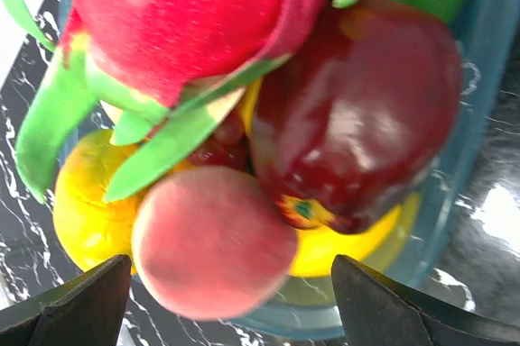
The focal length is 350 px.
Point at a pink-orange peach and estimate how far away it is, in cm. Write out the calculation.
Position in the image: (214, 243)
Edges: (159, 183), (258, 305)
Apparent span = sqrt((258 - 159)^2 + (305 - 183)^2) = 157 px
Actual span ≈ 7.1 cm
Distance = focal length * actual span / apparent span = 350 * 7.1 / 157 = 15.8 cm
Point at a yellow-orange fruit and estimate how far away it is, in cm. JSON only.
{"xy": [91, 216], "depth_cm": 17.8}
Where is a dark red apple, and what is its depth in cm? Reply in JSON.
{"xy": [357, 117], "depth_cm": 11.0}
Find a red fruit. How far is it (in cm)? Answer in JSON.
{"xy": [187, 36], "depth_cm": 10.6}
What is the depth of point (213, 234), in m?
0.146
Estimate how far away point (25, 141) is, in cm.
15.3
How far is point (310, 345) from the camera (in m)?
0.264
